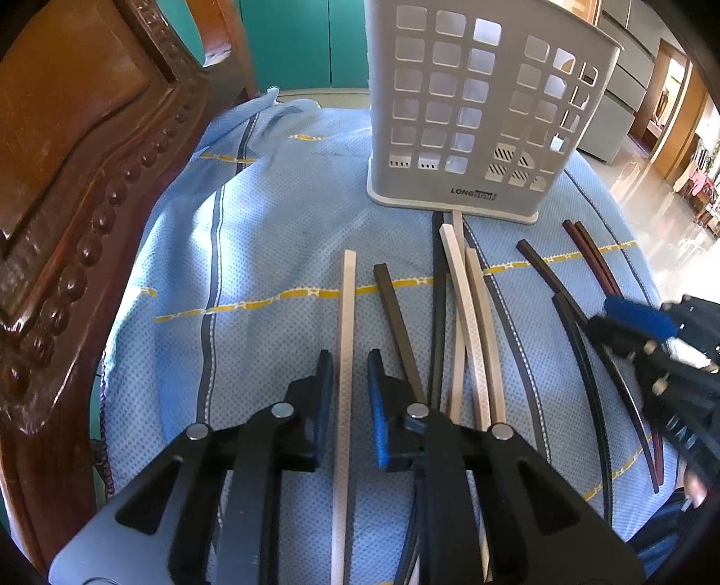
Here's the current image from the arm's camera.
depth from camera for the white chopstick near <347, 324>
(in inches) About 5.5in.
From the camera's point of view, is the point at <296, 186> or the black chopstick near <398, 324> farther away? The point at <296, 186>.
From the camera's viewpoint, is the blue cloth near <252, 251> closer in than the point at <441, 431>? No.
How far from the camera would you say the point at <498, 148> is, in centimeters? About 14.1cm.
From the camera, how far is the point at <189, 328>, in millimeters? About 143mm.
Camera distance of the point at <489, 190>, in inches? About 6.5in.
